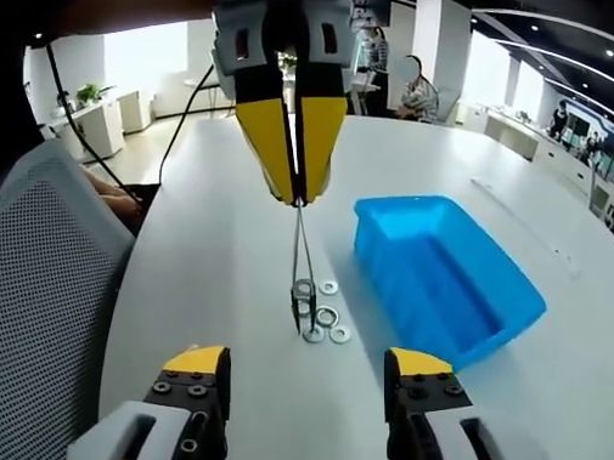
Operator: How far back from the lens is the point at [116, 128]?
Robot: about 2457 mm
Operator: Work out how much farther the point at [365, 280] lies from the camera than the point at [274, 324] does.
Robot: about 40 mm
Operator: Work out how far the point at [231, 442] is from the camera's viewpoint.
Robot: about 110 mm
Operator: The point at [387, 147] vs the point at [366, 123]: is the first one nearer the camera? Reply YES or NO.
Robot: YES
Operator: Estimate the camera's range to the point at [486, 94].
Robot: about 3524 mm
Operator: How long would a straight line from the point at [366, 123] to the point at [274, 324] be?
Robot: about 679 mm
